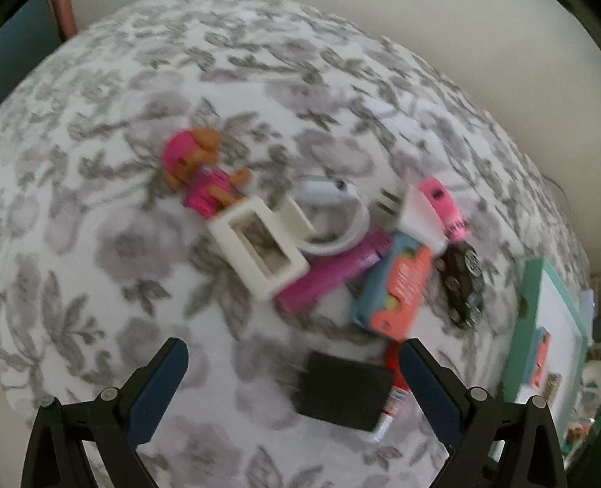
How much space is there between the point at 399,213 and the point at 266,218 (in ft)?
0.31

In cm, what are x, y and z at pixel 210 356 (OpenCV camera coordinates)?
(-5.4, 6.7, 13.5)

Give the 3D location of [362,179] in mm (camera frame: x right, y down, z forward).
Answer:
(49, -52, 194)

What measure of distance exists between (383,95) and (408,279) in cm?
20.8

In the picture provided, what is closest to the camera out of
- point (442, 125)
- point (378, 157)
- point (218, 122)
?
point (218, 122)

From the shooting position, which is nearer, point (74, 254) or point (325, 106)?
point (74, 254)

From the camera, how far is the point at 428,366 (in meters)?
0.08

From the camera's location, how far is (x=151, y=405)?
0.206 feet

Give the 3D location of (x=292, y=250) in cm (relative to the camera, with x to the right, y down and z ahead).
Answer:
(-0.4, 0.4, 13.6)

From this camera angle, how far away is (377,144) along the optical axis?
0.687ft

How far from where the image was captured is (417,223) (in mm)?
162

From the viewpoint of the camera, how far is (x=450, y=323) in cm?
17.3

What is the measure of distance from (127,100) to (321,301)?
0.26m

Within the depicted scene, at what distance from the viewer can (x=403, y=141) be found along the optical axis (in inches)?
8.36

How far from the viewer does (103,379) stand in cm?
11.2

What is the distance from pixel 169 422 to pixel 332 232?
0.556 feet

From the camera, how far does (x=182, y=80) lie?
0.20 m

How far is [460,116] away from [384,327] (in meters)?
0.31

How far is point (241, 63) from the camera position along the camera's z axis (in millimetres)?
217

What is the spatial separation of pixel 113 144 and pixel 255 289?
18.2 centimetres

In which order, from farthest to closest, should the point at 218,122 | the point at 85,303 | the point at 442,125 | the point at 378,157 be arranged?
the point at 442,125, the point at 378,157, the point at 218,122, the point at 85,303

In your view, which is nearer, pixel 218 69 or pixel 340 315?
pixel 340 315

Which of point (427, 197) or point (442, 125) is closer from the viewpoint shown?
point (427, 197)
